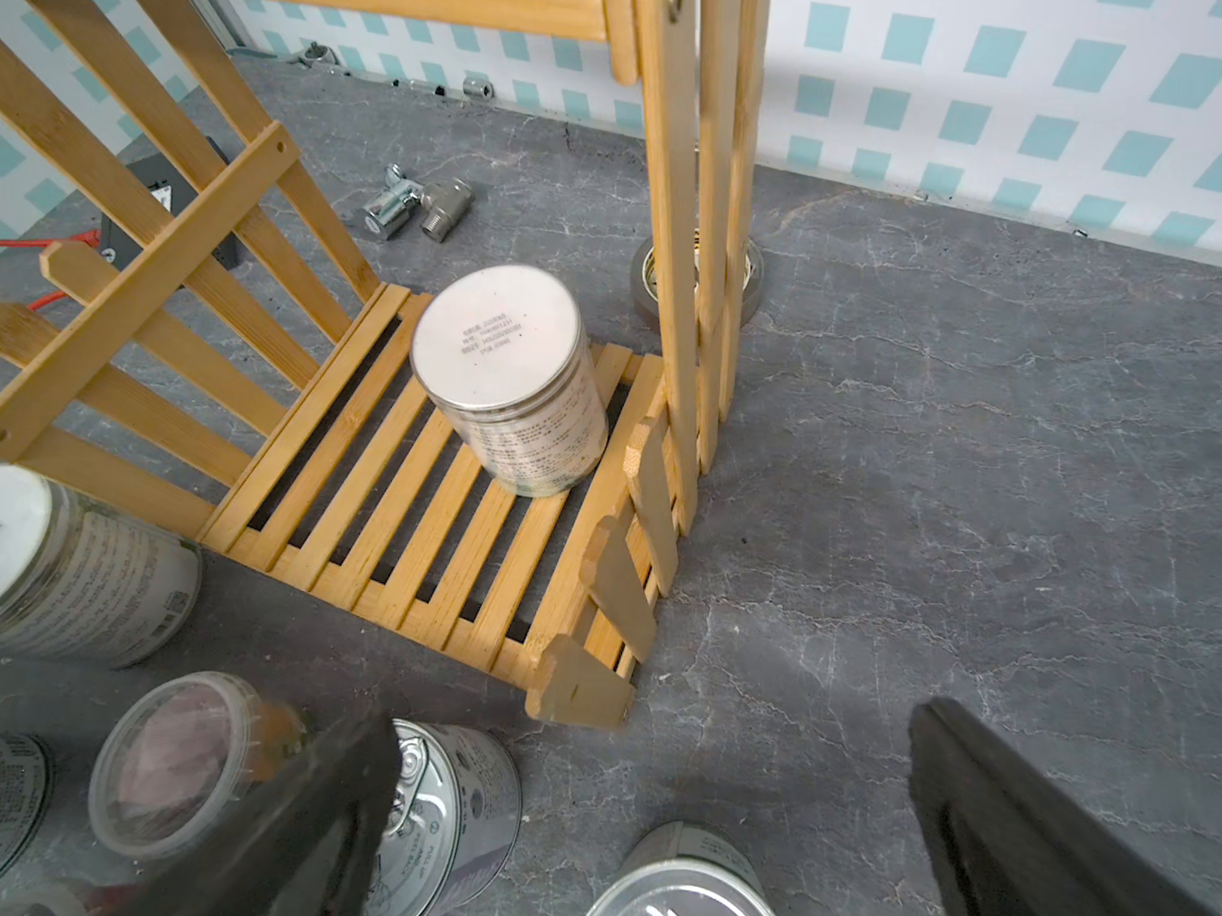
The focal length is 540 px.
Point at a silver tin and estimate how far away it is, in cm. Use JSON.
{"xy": [687, 888], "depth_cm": 17.1}
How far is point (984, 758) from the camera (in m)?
0.076
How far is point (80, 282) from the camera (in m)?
0.255
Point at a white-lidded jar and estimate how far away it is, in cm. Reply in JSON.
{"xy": [503, 361], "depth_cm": 26.5}
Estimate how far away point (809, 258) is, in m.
0.441
